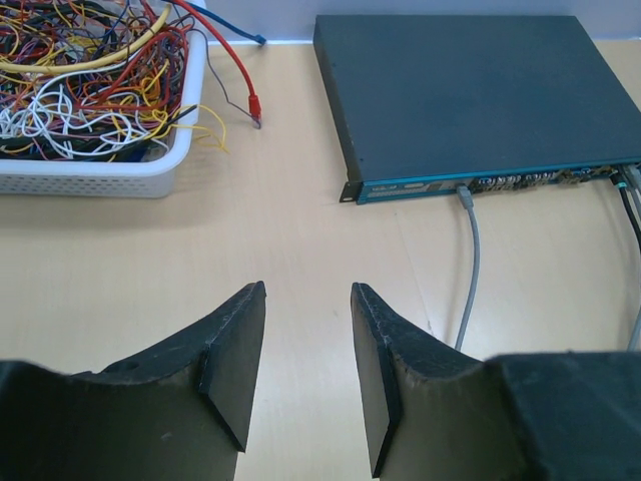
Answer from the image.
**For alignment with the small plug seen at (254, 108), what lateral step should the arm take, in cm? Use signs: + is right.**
-7.8

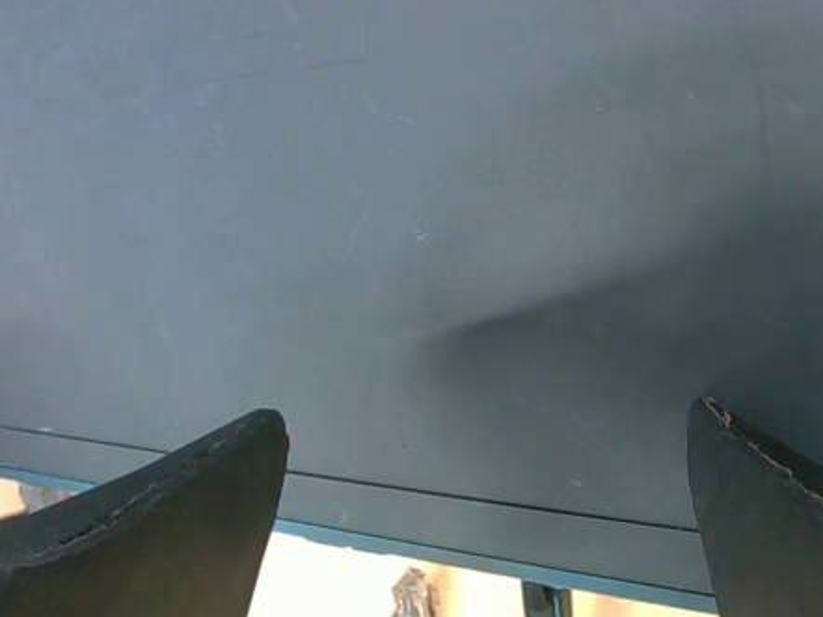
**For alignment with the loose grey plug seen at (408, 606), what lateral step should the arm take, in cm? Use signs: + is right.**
-2.8

